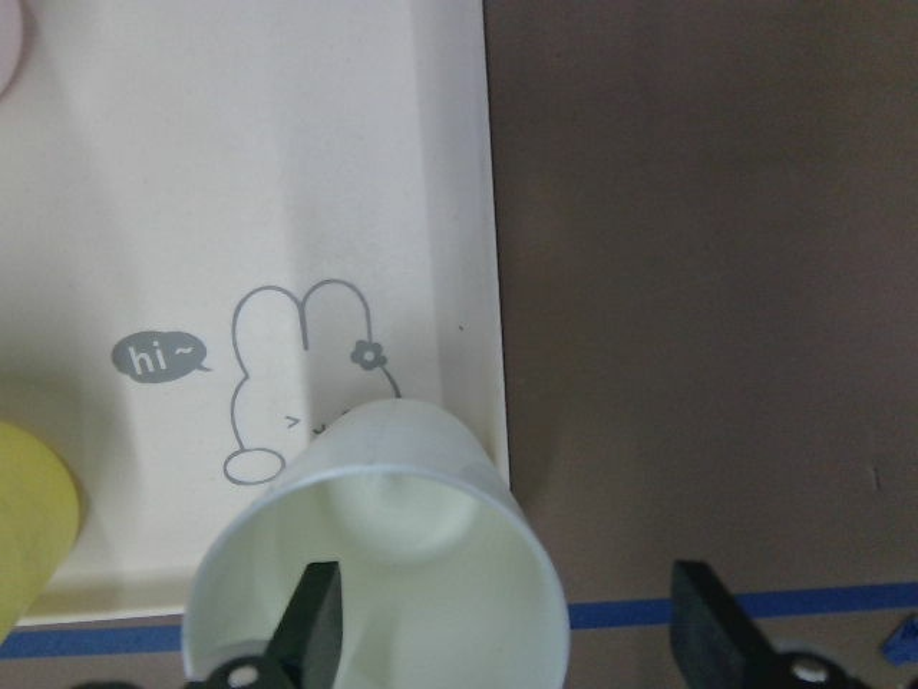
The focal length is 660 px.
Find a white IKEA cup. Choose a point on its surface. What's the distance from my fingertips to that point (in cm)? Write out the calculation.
Where the fingertips would meet: pixel (514, 585), depth ≈ 16.0 cm
White IKEA cup: pixel (396, 495), depth ≈ 21.5 cm
Ahead = object depth − fingertip depth = 21.5 − 16.0 = 5.5 cm
Right of the fingertips ≈ -3.4 cm
Down from the fingertips ≈ -0.9 cm
Total distance = √(ahead² + right² + down²) = √(5.5² + (-3.4)² + (-0.9)²) = 6.5 cm
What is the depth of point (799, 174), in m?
0.20
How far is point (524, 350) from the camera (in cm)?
20.7
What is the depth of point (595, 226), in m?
0.20
